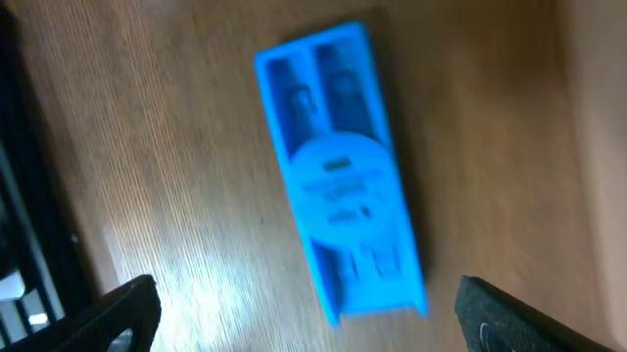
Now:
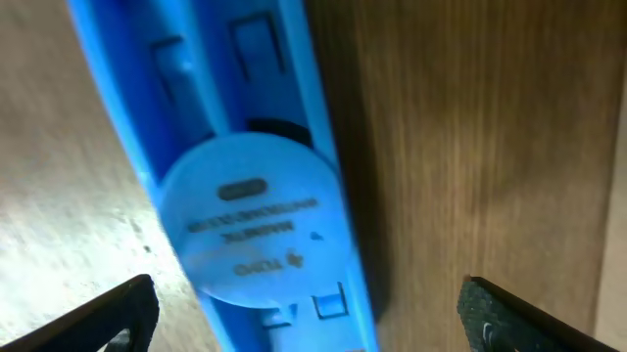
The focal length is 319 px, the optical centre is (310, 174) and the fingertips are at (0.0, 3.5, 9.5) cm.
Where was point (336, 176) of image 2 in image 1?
[391, 157]
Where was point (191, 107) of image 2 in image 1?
[305, 122]
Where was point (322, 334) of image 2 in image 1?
[382, 287]
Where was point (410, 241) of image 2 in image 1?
[445, 218]
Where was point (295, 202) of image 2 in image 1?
[367, 173]
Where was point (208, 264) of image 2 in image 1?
[312, 211]
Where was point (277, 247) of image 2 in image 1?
[354, 202]
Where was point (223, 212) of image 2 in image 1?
[324, 177]
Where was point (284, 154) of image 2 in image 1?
[361, 143]
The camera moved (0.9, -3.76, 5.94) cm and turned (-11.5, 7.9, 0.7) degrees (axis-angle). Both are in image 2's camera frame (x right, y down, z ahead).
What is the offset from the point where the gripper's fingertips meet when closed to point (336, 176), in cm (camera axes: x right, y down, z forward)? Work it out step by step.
In image 1: (391, 157)
Lens distortion: small
With the camera's turn undone = (391, 157) rotated by (11.5, -7.9, -0.7) degrees = (347, 92)
Shift in y = 92 − 176 = -84 px
Pixels from centre = 92 − 174 = -82 px
Depth = (focal length × move down − pixels from centre × move ahead) / shift = (319 × (-3.76) − (-82) × 5.94) / (-84) = (-1199.44 − (-487.08)) / (-84) = -712.36 / (-84) = 8.5 cm
Right of the camera = (x − centre x) × depth / focal length = (336 − 310) × 8.5 / 319 = 0.7 cm
Down from the camera = (y − centre y) × depth / focal length = (176 − 174) × 8.5 / 319 = 0.1 cm
From the fingertips = (right, down, depth) − fingertips = (0.7, 0.1, 8.5) − (0.0, 3.5, 9.5) = (0.7, -3.4, -1.0) cm
Would closing now pinch that exact spot? no
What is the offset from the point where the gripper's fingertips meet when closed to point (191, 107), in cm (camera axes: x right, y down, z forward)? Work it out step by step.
In image 1: (305, 122)
Lens distortion: small
With the camera's turn undone = (305, 122) rotated by (11.5, -7.9, -0.7) degrees = (258, 52)
Shift in x = 258 − 191 = 67 px
Pixels from centre = 258 − 310 = -52 px
Depth = (focal length × move right − pixels from centre × move ahead) / shift = (319 × 0.9 − (-52) × 5.94) / 67 = (287.1 − (-308.88)) / 67 = 595.98 / 67 = 8.9 cm
Right of the camera = (x − centre x) × depth / focal length = (191 − 310) × 8.9 / 319 = -3.3 cm
Down from the camera = (y − centre y) × depth / focal length = (107 − 174) × 8.9 / 319 = -1.9 cm
From the fingertips = (right, down, depth) − fingertips = (-3.3, -1.9, 8.9) − (0.0, 3.5, 9.5) = (-3.3, -5.4, -0.6) cm
Would closing now pinch that exact spot? no
